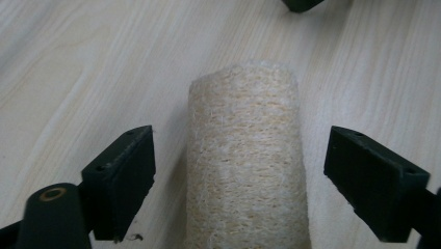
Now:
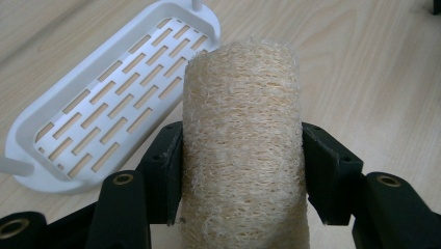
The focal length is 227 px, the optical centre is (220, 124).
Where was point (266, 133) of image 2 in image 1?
moved
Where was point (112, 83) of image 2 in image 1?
out of view
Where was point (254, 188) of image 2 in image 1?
moved
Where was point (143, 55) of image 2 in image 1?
out of view
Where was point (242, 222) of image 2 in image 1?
moved
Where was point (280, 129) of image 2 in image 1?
moved
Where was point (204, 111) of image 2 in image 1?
moved
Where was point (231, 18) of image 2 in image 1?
out of view
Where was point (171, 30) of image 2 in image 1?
out of view
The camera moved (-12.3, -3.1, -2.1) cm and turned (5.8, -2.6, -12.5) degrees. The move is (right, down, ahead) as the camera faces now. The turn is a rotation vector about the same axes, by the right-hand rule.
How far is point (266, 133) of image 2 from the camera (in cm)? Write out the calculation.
In image 1: it moved, so can't triangulate
Depth by eye ≈ 6.5 cm
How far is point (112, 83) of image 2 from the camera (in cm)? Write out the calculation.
In image 1: out of view, so can't triangulate
Depth by eye ≈ 16.3 cm
